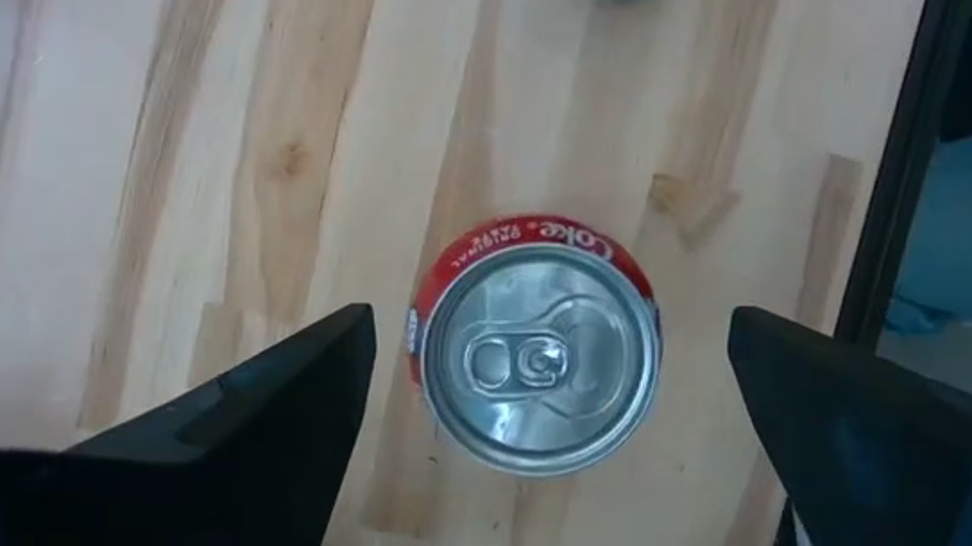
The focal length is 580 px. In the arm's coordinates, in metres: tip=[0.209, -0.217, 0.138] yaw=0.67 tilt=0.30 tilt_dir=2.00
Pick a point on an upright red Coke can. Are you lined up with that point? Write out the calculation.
Upright red Coke can: pixel (537, 371)
Where the gripper would land: (539, 308)
Error right in the image ≈ 0.000 m
Error up in the image ≈ -0.015 m
Image right, in the arm's axes = (cos(yaw), sin(yaw)) = (cos(0.67), sin(0.67)) = (0.784, 0.621)
Image up, in the arm's axes = (-sin(yaw), cos(yaw)) = (-0.621, 0.784)
Move = error right · image right + error up · image up = 0.000 · (0.784, 0.621) + (-0.015) · (-0.621, 0.784) = (0.009, -0.012) m
Target = tip + move = (0.209, -0.217) + (0.009, -0.012) = (0.218, -0.229) m
Length of the move = √(0.009² + (-0.012)²) = 0.015 m
Lined up (within 0.02 m)? 0.015 < 0.02, so yes
